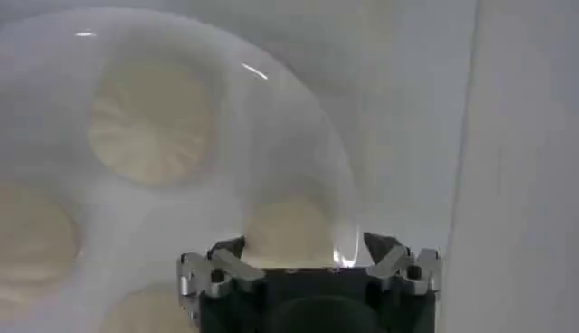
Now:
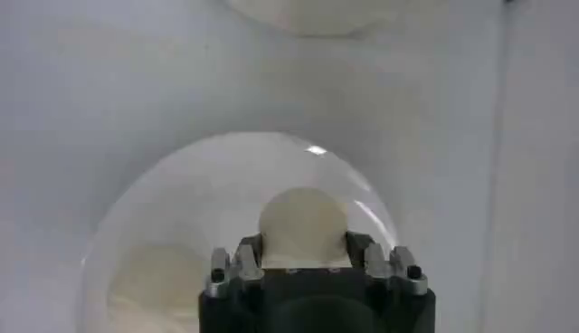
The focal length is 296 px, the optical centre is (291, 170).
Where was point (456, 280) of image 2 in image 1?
[414, 229]
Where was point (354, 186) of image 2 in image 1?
[288, 101]
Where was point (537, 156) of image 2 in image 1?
[506, 88]
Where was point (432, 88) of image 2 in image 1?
out of view
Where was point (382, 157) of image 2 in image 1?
[328, 72]
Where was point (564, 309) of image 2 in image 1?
[521, 258]
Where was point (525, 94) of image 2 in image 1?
[496, 14]
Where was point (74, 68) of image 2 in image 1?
out of view
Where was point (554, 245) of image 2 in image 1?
[516, 190]
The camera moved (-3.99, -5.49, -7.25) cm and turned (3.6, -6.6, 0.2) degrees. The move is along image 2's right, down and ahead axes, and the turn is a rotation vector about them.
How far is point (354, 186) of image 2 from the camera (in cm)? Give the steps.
Match in image 1: (288, 101)
Lens distortion: small
Corrected for the turn = (288, 101) rotated by (-3.6, 6.6, -0.2) degrees = (322, 120)
Disparity in y = 120 - 186 = -66 px
Pixels from centre = 120 - 170 = -50 px
Depth = (focal length * move down - pixels from centre * move ahead) / disparity = (296 * (-5.49) - (-50) * (-7.25)) / (-66) = (-1625.04 - 362.5) / (-66) = -1987.54 / (-66) = 30.1 cm
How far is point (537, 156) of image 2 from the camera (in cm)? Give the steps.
Match in image 1: (506, 88)
Lens distortion: small
Corrected for the turn = (506, 88) rotated by (-3.6, 6.6, -0.2) degrees = (559, 100)
Disparity in y = 100 - 156 = -56 px
Pixels from centre = 100 - 170 = -70 px
Depth = (focal length * move down - pixels from centre * move ahead) / disparity = (296 * (-5.49) - (-70) * (-7.25)) / (-56) = (-1625.04 - 507.5) / (-56) = -2132.54 / (-56) = 38.1 cm
